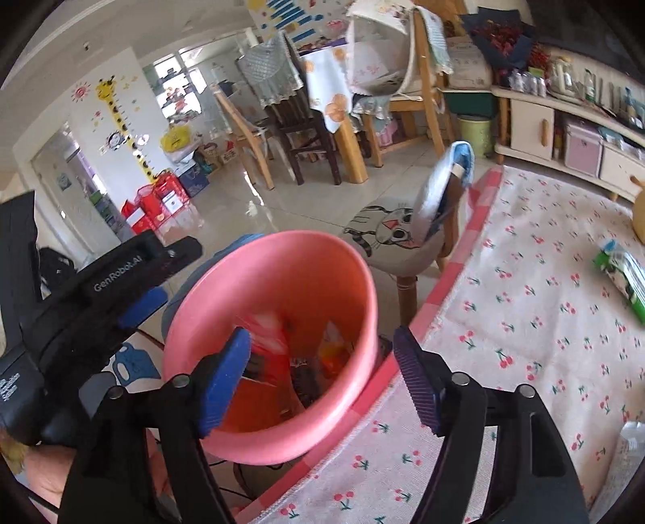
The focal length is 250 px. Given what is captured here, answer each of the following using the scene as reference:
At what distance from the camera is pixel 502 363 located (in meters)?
0.142

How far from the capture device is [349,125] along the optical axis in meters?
1.114

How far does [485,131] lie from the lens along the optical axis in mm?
1004

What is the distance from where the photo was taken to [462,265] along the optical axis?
0.716ft

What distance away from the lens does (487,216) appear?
249 millimetres

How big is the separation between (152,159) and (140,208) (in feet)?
2.223

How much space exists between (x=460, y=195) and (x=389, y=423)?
15.10 inches

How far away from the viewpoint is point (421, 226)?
34.9 cm

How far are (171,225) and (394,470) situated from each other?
106.32 inches

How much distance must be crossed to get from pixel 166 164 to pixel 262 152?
70.01 inches

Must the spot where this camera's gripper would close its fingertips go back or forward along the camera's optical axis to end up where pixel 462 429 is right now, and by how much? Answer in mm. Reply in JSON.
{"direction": "back", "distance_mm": 79}

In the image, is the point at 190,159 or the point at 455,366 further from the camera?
the point at 190,159

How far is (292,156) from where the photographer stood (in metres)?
1.474

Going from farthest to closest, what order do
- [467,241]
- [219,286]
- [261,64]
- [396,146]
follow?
1. [396,146]
2. [261,64]
3. [219,286]
4. [467,241]

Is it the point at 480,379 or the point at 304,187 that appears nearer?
the point at 480,379

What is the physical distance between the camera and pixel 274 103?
3.571ft

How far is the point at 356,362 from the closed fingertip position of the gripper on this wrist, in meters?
0.028

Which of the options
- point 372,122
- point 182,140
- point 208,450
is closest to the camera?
point 208,450

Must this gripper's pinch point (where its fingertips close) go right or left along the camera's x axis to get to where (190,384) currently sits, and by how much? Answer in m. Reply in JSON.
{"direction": "left", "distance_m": 0.048}

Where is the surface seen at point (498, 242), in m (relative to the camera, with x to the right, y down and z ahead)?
(0.187, -0.027, 0.219)

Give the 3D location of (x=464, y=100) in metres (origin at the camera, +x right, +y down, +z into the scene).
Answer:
(0.774, -0.918, 0.978)

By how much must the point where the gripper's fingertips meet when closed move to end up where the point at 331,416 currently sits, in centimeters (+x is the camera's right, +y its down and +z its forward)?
(0.3, 4.8, -0.6)

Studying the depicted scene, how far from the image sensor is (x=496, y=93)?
77.1cm

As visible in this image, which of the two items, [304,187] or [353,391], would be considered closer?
[353,391]

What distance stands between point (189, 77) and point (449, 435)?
454.0 centimetres

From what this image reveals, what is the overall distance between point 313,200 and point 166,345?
126.6cm

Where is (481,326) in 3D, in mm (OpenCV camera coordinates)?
(128, 49, 170)
